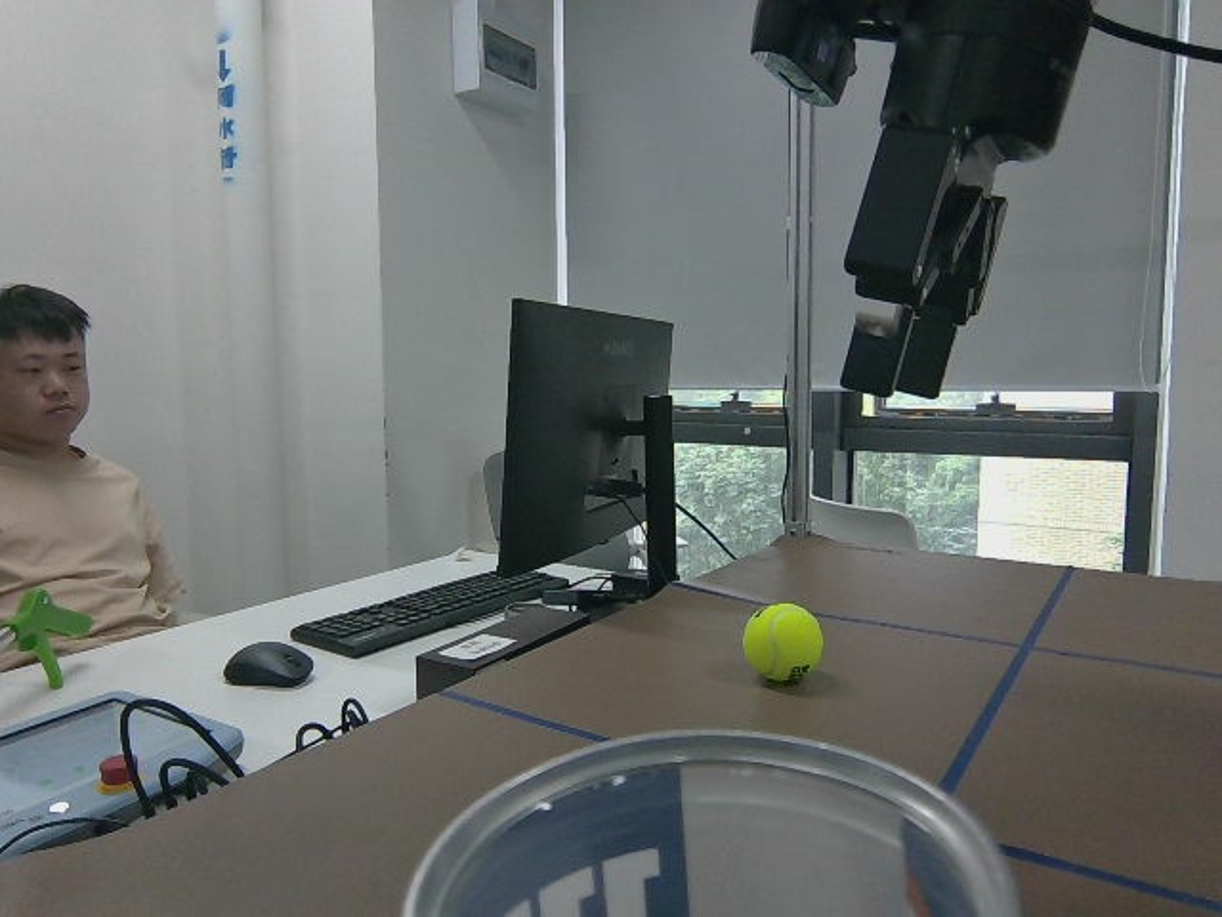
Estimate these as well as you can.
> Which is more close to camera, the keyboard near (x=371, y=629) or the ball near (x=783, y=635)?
The ball
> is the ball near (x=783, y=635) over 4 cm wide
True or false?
True
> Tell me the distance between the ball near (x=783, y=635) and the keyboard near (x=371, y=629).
654 mm
